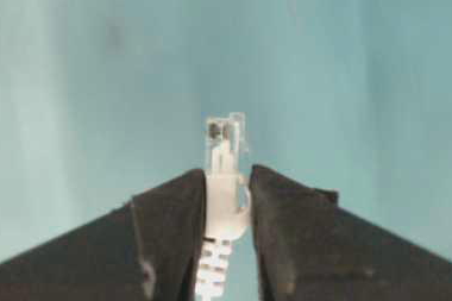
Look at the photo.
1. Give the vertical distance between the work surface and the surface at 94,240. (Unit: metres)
0.143 m
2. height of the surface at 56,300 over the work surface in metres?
0.161 m
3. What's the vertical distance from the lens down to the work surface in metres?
0.222 m
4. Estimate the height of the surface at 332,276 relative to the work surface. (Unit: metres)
0.151 m
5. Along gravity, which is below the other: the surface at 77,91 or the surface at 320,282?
the surface at 77,91
